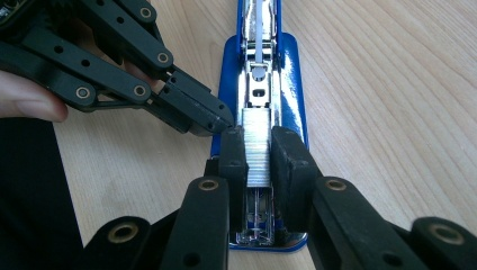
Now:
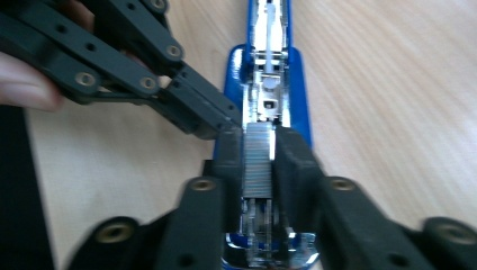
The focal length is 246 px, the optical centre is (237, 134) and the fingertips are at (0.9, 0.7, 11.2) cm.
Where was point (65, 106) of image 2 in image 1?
[71, 115]
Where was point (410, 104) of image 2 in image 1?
[410, 83]
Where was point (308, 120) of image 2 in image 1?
[303, 107]
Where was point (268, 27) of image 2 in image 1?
[257, 17]
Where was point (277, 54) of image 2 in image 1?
[266, 43]
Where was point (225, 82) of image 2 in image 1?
[221, 73]
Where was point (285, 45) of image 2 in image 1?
[273, 34]
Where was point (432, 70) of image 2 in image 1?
[436, 46]
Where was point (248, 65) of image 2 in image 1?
[240, 56]
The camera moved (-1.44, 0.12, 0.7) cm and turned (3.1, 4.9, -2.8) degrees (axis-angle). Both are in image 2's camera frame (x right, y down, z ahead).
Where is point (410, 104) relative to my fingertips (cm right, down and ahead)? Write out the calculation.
In image 1: (410, 83)
Lens distortion: small
Without the rotation = (410, 83) rotated by (-3.1, -4.9, 2.8) degrees = (381, 107)
Shift in x = 381 − 410 = -29 px
Pixels from centre = 381 − 237 = 144 px
Depth = (focal length × move right − pixels from centre × move ahead) / shift = (246 × (-1.44) − 144 × 0.7) / (-29) = (-354.24 − 100.8) / (-29) = -455.04 / (-29) = 15.7 cm
Right of the camera = (x − centre x) × depth / focal length = (410 − 237) × 15.7 / 246 = 11.0 cm
Down from the camera = (y − centre y) × depth / focal length = (104 − 134) × 15.7 / 246 = -1.9 cm
From the fingertips = (right, down, depth) − fingertips = (11.0, -1.9, 15.7) − (0.9, 0.7, 11.2) = (10.1, -2.6, 4.5) cm
Would closing now pinch that exact spot? no
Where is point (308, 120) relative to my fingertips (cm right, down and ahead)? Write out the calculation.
In image 1: (303, 107)
Lens distortion: small
Without the rotation = (303, 107) rotated by (-3.1, -4.9, 2.8) degrees = (282, 123)
Shift in x = 282 − 308 = -26 px
Pixels from centre = 282 − 237 = 45 px
Depth = (focal length × move right − pixels from centre × move ahead) / shift = (246 × (-1.44) − 45 × 0.7) / (-26) = (-354.24 − 31.5) / (-26) = -385.74 / (-26) = 14.8 cm
Right of the camera = (x − centre x) × depth / focal length = (308 − 237) × 14.8 / 246 = 4.3 cm
Down from the camera = (y − centre y) × depth / focal length = (120 − 134) × 14.8 / 246 = -0.8 cm
From the fingertips = (right, down, depth) − fingertips = (4.3, -0.8, 14.8) − (0.9, 0.7, 11.2) = (3.4, -1.5, 3.6) cm
Would closing now pinch that exact spot? no
